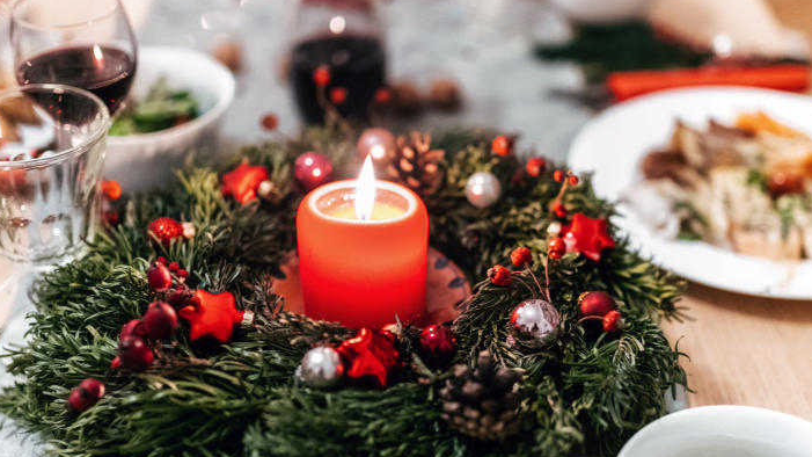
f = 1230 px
Q: How wide do my fingers need to spread to hold the red pillar candle?
A: 12 millimetres B: 70 millimetres C: 22 millimetres D: 39 millimetres
A: B
